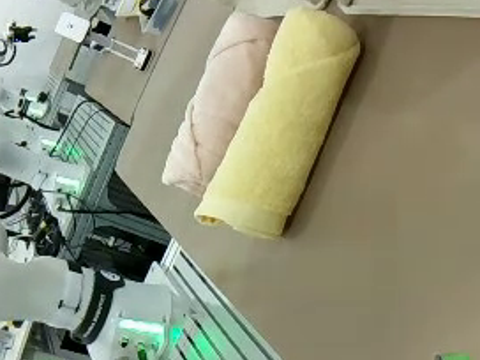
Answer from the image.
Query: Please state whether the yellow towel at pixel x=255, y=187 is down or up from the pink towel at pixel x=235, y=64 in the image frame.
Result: down
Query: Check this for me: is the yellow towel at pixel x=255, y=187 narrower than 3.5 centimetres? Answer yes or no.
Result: no
